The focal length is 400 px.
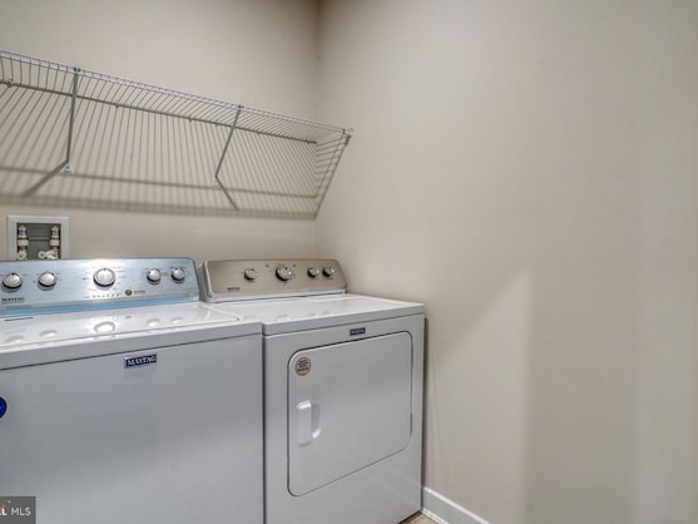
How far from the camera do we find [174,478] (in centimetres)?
109

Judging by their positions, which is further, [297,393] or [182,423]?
[297,393]

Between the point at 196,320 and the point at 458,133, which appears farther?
the point at 458,133

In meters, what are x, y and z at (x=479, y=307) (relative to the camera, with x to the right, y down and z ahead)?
(0.50, 0.17, 1.51)

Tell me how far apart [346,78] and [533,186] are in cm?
125

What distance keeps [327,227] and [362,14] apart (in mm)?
1115

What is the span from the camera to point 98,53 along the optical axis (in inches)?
65.5

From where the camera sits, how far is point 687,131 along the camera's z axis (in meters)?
1.03

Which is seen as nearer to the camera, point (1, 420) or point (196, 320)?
point (1, 420)

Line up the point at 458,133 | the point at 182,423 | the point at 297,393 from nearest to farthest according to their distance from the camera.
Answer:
the point at 182,423 < the point at 297,393 < the point at 458,133

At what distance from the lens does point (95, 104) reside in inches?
65.6

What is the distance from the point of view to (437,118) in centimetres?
167

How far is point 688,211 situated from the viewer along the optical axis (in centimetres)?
103

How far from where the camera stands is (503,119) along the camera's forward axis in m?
1.44

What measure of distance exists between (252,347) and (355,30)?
5.71ft

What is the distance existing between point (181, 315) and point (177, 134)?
0.98 m

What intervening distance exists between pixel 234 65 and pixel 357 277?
125 centimetres

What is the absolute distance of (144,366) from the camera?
1034mm

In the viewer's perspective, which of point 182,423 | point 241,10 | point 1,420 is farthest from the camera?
point 241,10

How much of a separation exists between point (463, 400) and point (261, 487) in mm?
808

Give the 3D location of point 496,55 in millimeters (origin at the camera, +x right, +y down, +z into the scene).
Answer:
(542, -756, 1457)

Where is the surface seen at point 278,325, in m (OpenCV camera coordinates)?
(-0.22, 0.20, 1.25)

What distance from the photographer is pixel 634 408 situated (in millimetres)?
1128
